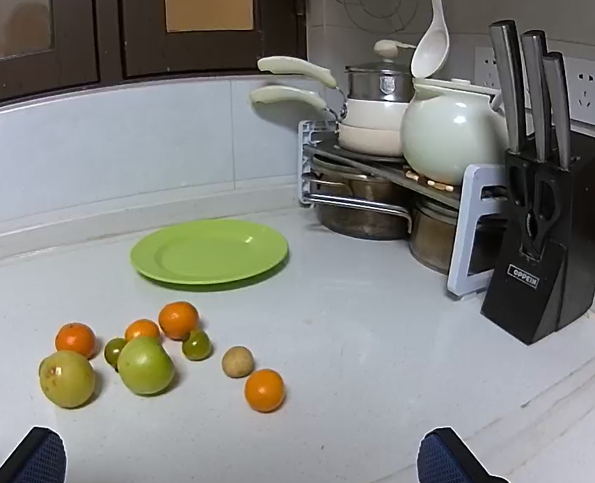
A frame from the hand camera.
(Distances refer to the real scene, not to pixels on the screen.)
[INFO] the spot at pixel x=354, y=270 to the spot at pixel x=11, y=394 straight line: 442 mm
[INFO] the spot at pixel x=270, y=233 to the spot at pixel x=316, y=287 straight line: 147 mm
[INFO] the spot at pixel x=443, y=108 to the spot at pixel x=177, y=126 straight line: 427 mm
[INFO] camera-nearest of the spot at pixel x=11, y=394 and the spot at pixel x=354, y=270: The spot at pixel x=11, y=394
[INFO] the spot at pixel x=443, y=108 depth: 473 mm
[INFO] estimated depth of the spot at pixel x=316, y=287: 526 mm
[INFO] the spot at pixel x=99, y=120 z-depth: 617 mm
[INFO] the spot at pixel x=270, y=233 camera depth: 639 mm
